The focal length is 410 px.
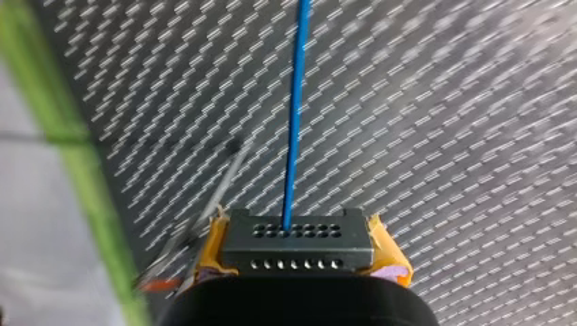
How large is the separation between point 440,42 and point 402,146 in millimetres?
82

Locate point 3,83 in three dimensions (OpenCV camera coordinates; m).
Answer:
(-0.260, -0.083, 0.372)

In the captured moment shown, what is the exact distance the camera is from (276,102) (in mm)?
325

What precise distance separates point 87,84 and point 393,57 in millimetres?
255

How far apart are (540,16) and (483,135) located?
86 millimetres

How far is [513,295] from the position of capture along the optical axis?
385 millimetres

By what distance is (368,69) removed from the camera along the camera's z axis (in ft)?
0.971

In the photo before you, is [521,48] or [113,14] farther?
[113,14]

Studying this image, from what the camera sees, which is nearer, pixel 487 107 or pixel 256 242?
pixel 256 242

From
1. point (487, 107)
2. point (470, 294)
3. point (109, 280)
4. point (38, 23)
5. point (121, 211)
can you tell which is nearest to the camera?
point (487, 107)

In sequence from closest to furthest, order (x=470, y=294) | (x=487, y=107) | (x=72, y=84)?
(x=487, y=107)
(x=72, y=84)
(x=470, y=294)

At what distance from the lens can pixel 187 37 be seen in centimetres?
31.0

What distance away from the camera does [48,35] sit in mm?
335

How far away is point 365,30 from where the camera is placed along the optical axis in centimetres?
28.1

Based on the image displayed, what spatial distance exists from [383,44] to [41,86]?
0.970 feet

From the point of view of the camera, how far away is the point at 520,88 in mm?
282

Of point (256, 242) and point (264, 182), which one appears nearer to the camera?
point (256, 242)

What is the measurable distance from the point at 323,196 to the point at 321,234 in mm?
251

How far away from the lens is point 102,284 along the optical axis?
519mm

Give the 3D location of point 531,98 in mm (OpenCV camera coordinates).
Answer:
(166, -52, 283)

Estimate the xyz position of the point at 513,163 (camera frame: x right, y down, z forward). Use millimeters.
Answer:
(170, -8, 313)

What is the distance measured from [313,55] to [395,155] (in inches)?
4.07

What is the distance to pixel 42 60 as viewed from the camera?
0.349m
